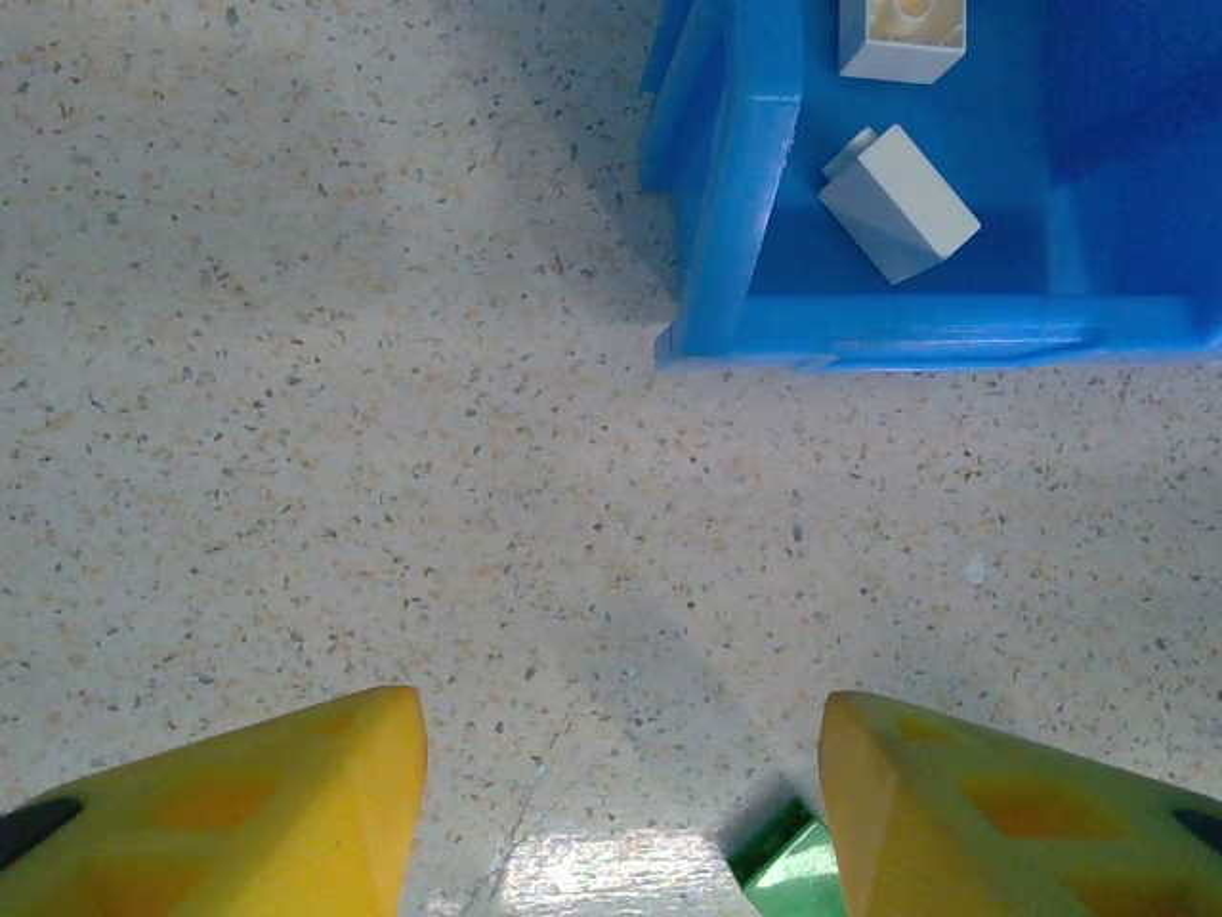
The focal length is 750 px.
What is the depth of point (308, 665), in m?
0.220
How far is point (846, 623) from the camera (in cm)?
24.0
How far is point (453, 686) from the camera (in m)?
0.225
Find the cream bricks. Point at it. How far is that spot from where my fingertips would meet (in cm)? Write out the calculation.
Where the fingertips would meet: pixel (620, 730), depth ≈ 9.3 cm
Cream bricks: pixel (898, 201), depth ≈ 20.8 cm
Forward = object depth - fingertip depth = 20.8 - 9.3 = 11.5 cm
Right of the fingertips ≈ 8.0 cm
Down from the fingertips ≈ -10.6 cm
Distance = √(forward² + right² + down²) = √(11.5² + 8.0² + (-10.6)²) = 17.6 cm
